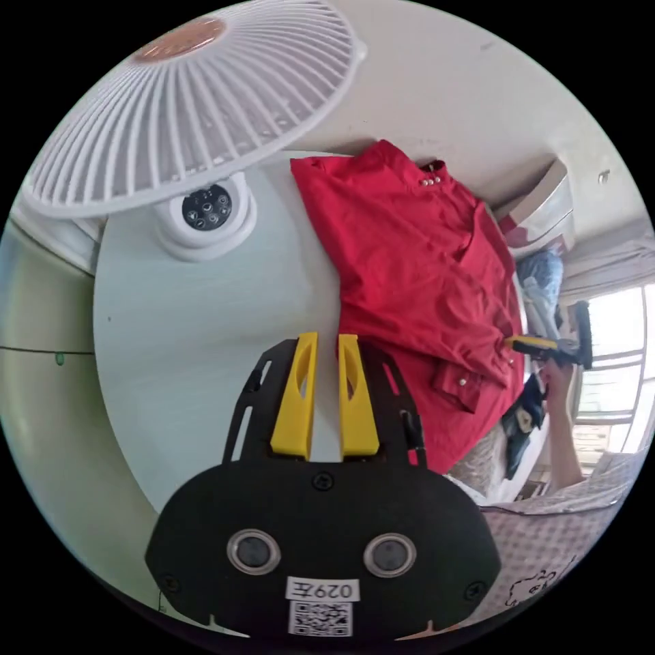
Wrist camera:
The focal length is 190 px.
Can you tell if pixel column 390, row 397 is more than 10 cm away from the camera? Nope
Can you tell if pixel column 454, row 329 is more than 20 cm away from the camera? Yep
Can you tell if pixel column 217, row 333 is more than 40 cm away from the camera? Nope
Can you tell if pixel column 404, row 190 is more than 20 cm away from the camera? Yep
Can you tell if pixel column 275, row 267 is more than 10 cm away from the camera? Yep
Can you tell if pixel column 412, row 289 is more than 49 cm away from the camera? Nope
